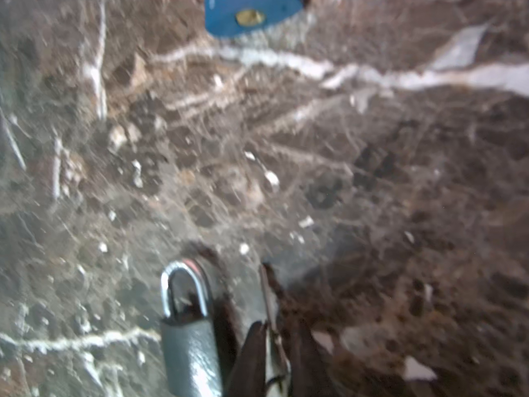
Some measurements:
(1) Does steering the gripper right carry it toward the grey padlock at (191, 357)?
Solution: No
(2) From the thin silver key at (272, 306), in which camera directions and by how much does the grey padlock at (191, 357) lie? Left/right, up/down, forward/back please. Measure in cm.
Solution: Left 3.2 cm, down 2.1 cm, forward 0.5 cm
